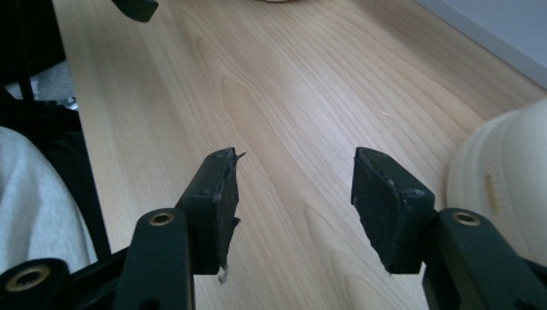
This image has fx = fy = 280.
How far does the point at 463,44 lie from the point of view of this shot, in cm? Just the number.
20.5
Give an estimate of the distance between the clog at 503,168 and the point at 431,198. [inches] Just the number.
3.1
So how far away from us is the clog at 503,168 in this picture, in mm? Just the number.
119
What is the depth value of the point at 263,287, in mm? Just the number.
162
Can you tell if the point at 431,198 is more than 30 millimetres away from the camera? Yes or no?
Yes
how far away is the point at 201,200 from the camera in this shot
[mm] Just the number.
71
